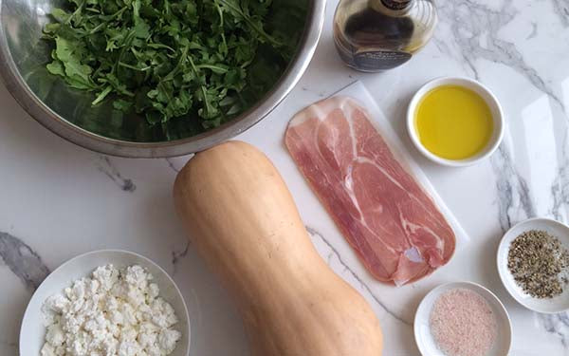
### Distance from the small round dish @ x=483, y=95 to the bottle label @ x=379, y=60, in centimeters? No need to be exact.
9 cm

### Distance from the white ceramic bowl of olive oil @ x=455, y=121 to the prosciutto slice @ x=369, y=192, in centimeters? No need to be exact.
9 cm

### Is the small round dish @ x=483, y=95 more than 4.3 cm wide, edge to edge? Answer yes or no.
Yes

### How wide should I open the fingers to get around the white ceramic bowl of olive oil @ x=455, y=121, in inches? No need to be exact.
3 in

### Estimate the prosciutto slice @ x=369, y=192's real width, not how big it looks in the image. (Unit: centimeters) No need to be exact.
7 cm

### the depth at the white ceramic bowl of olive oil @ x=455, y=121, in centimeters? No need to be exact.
79 cm

